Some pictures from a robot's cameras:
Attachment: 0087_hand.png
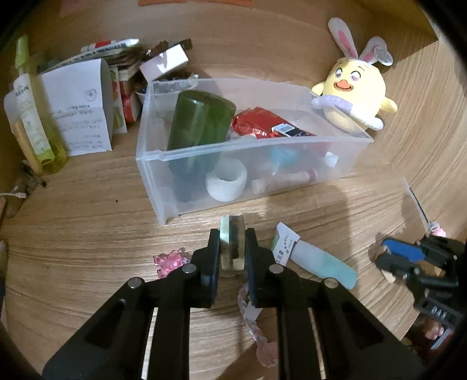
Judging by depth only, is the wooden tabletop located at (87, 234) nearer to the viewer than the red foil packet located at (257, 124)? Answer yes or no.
yes
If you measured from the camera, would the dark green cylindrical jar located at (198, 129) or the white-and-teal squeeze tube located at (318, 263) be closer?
Checking the dark green cylindrical jar located at (198, 129) against the white-and-teal squeeze tube located at (318, 263), the one with less depth is the dark green cylindrical jar.
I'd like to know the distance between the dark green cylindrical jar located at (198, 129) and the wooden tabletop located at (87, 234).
The wooden tabletop located at (87, 234) lies at a distance from the dark green cylindrical jar located at (198, 129) of about 14.7 centimeters.
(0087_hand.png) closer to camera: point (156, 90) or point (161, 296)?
Of point (156, 90) and point (161, 296), the camera is closer to point (161, 296).
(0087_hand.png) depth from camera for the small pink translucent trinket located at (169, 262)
From where the picture was taken, the small pink translucent trinket located at (169, 262) is about 12.9 centimeters away.
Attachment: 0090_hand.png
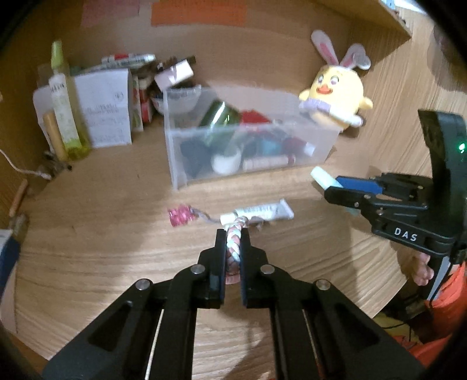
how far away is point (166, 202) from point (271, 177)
Point (166, 202) lies at a distance from point (271, 177) of about 14.4 centimeters.
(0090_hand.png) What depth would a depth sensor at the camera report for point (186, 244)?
The camera's distance to point (186, 244) comes out to 16.3 centimeters.
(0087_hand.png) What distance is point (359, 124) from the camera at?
Point (359, 124) sits 27.4 centimeters from the camera.
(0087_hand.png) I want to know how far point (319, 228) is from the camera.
The photo places point (319, 228) at a depth of 16.8 centimeters.
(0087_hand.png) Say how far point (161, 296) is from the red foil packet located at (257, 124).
The distance of point (161, 296) from the red foil packet located at (257, 124) is about 21.5 centimeters.
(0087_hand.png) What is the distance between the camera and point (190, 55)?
Relative to the camera, point (190, 55) sits at a depth of 26.2 centimeters.
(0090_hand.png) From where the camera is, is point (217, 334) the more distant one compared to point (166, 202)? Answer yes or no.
no
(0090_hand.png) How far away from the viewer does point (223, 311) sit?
The depth at point (223, 311) is 12.2 centimeters.
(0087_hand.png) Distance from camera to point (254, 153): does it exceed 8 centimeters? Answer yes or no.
yes
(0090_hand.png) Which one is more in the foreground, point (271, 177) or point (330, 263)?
Of point (271, 177) and point (330, 263), the camera is closer to point (330, 263).
